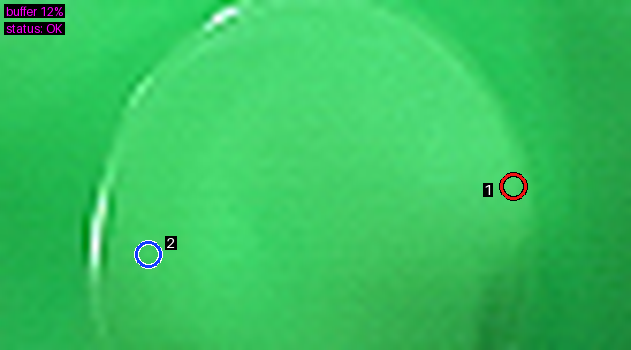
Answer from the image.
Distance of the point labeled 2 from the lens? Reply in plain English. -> Maybe 8.1 in.
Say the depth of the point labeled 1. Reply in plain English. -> Maybe 5.7 in.
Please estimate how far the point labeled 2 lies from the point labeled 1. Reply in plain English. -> The distance is about 4.3 in.
